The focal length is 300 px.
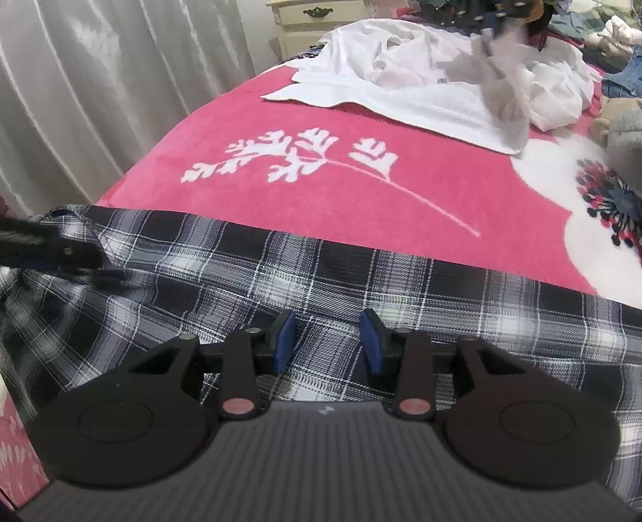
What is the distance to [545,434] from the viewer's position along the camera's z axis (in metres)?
0.043

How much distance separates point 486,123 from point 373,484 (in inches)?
11.53

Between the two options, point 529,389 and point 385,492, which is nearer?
point 385,492

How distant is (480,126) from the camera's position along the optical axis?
22.2 centimetres

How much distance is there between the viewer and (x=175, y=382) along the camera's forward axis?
6.4 cm

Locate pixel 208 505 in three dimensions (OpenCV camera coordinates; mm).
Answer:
(-18, 35, 34)

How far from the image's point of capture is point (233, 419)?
57 millimetres

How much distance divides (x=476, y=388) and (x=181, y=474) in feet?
0.220

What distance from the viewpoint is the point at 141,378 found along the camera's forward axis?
6.3 cm

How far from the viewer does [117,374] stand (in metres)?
0.063

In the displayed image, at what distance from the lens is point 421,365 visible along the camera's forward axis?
0.081 meters

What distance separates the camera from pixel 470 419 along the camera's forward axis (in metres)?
0.053

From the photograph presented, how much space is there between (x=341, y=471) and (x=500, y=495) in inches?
1.10

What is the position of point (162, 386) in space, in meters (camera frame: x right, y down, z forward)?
(-0.040, 0.027, 0.061)

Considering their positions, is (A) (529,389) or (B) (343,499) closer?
(B) (343,499)
